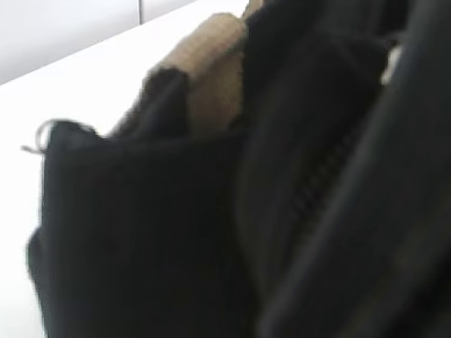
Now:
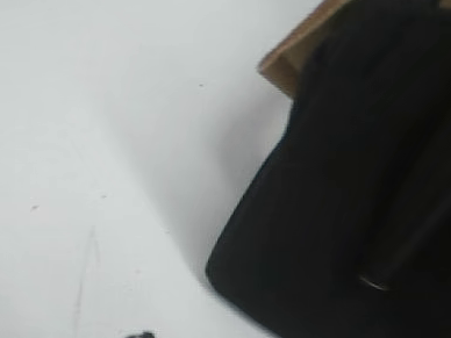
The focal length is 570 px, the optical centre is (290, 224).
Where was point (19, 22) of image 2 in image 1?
out of view
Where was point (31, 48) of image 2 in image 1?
out of view
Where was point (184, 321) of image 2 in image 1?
out of view
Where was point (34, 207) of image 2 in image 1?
out of view
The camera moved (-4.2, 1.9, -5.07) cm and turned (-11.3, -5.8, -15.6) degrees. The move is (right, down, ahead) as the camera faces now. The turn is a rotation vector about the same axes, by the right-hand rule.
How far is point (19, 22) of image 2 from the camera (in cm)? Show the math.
Match in image 1: out of view, so can't triangulate
Depth ≈ 35.7 cm
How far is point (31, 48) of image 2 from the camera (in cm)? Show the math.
Match in image 1: out of view, so can't triangulate
Depth ≈ 34.9 cm
